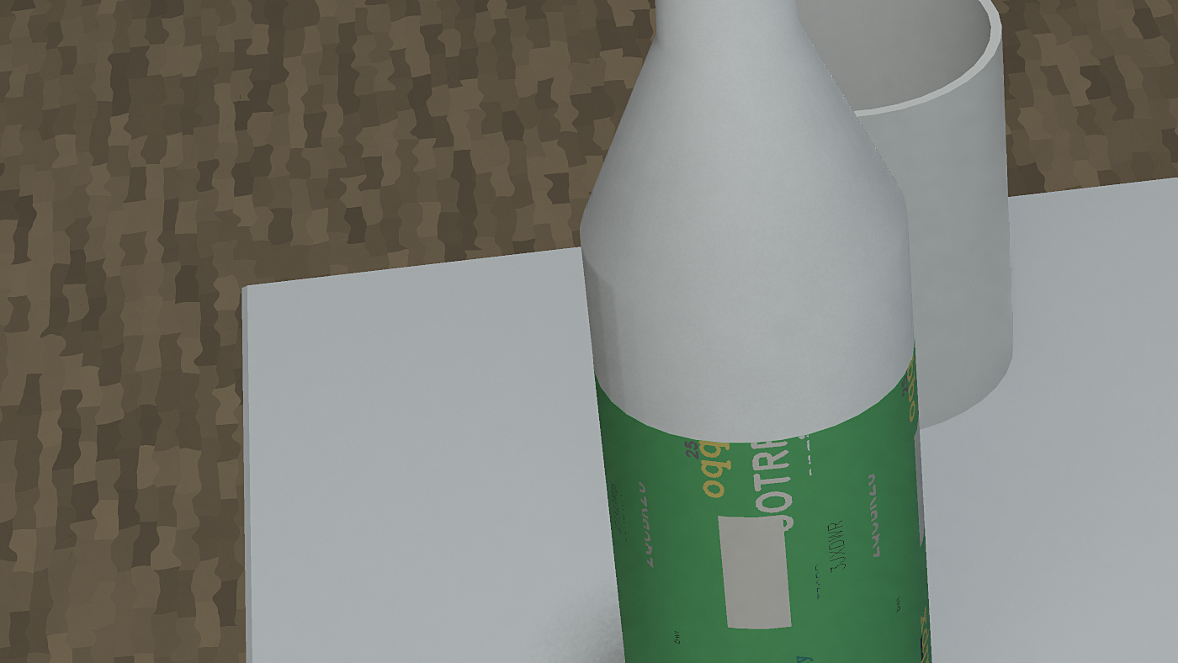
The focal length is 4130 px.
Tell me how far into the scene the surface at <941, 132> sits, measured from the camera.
1.145m.

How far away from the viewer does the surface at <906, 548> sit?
0.985m.

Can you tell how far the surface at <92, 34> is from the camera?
3.301m.

